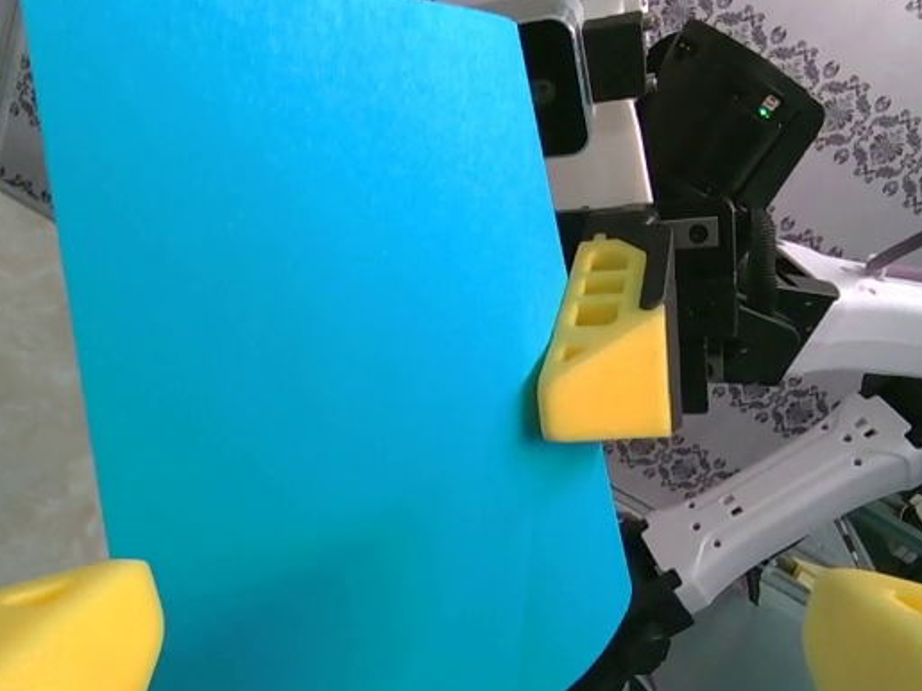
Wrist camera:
Q1. Operator question: how far should I jog the arm left/right and up/down to center on the blue paper located at 315,265?
A) left 2.9 centimeters, down 3.0 centimeters
B) right 2.9 centimeters, up 3.0 centimeters
C) left 2.9 centimeters, up 3.0 centimeters
D) right 2.9 centimeters, down 3.0 centimeters
A1. C) left 2.9 centimeters, up 3.0 centimeters

Q2. fingertips to the blue paper located at 315,265, forward component along the gripper's pointing direction only?
A) 7.2 centimeters
B) 4.6 centimeters
C) 2.9 centimeters
A2. B) 4.6 centimeters

